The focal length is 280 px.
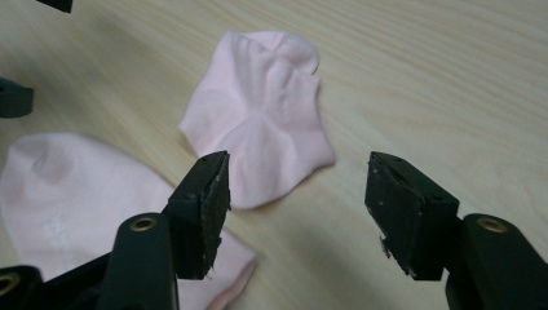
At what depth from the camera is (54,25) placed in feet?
0.837

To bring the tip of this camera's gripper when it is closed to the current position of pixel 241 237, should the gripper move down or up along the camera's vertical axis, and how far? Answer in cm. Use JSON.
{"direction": "down", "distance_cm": 3.7}

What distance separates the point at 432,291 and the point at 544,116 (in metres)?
0.119

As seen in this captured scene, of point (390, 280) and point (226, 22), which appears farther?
point (226, 22)

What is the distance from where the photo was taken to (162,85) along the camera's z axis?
0.204 meters

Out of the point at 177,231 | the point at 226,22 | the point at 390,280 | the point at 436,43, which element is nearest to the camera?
the point at 177,231

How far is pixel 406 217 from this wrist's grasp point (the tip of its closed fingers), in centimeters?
4.8

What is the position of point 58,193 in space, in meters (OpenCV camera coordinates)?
(-0.134, 0.024, 0.174)

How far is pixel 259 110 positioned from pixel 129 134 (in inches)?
3.57

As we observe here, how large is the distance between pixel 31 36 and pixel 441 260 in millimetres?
344

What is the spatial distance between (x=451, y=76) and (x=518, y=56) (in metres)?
0.045

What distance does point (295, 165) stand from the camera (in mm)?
157

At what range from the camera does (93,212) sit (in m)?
0.162

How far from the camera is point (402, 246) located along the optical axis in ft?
0.244

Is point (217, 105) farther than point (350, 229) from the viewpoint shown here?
Yes

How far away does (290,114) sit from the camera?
0.165m

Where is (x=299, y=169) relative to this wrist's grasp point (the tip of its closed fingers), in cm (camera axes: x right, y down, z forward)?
(0.5, 0.2, 4.3)

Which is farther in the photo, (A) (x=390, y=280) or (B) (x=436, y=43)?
(B) (x=436, y=43)

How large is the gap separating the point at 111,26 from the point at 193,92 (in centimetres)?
11.9

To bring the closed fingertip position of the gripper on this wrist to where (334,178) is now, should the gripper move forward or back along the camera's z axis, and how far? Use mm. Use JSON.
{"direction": "forward", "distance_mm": 43}

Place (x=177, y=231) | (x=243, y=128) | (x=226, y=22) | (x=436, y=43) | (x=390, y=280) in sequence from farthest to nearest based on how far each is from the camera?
(x=226, y=22), (x=436, y=43), (x=243, y=128), (x=390, y=280), (x=177, y=231)

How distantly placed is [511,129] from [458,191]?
0.051 metres

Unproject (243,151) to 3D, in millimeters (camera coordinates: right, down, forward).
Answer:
(-17, -2, 160)

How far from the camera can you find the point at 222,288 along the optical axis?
13.7 cm

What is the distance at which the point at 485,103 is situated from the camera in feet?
0.539

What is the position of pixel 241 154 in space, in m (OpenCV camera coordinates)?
(-0.018, 0.000, 0.160)

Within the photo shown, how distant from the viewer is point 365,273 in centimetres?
13.3
